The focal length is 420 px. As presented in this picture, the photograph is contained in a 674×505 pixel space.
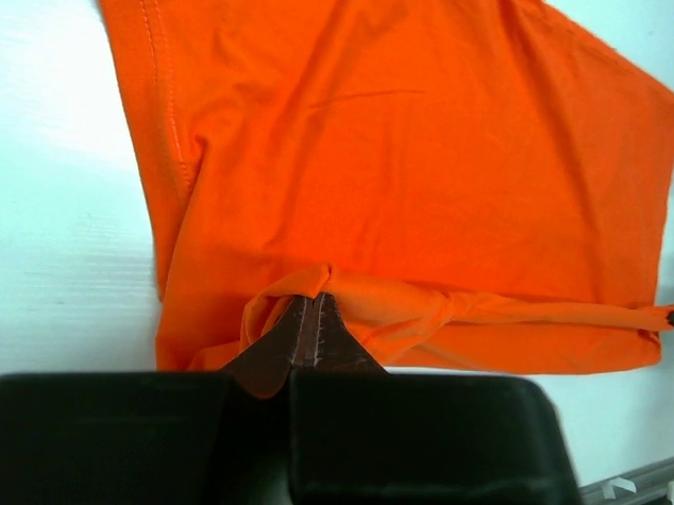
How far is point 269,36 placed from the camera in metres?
0.259

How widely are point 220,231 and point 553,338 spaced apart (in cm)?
35.1

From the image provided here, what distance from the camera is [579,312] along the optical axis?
1.390ft

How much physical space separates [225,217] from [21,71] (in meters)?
0.121

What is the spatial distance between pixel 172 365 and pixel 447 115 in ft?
0.893

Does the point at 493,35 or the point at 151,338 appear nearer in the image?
the point at 151,338

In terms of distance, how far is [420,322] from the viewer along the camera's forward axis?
0.297 m

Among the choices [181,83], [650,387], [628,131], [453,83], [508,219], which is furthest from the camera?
[650,387]

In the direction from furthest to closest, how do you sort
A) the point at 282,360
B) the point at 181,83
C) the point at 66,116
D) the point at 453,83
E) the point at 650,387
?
the point at 650,387 > the point at 453,83 > the point at 181,83 > the point at 66,116 > the point at 282,360

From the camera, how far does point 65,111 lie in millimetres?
209

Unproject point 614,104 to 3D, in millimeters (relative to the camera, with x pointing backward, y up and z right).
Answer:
(-425, 150, 282)

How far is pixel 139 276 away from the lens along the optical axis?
23.3 centimetres

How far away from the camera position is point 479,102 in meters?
0.350

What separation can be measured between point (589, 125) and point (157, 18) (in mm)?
387

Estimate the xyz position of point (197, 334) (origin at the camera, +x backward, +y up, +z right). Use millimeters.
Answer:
(-244, -48, -83)

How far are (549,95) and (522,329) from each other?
21.6 centimetres

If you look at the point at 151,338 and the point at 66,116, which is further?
the point at 151,338

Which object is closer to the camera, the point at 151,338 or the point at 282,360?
the point at 282,360

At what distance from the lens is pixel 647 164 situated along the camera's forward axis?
18.78 inches

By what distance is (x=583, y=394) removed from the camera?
460 millimetres

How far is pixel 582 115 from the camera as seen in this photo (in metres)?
0.396

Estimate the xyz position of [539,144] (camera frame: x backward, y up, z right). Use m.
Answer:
(-0.390, 0.101, 0.189)

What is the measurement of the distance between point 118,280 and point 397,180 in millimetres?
204
